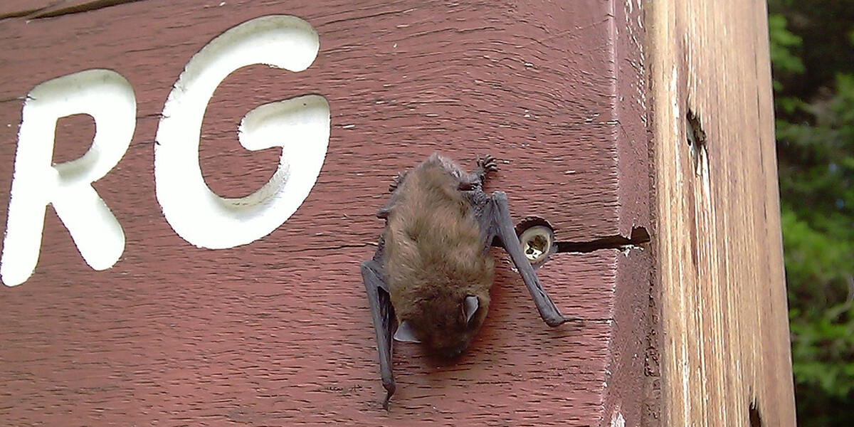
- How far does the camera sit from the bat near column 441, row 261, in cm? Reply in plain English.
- In this image, the depth of the bat near column 441, row 261 is roughly 51.3 cm.
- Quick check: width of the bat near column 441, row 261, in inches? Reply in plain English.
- The breadth of the bat near column 441, row 261 is about 2.8 in.
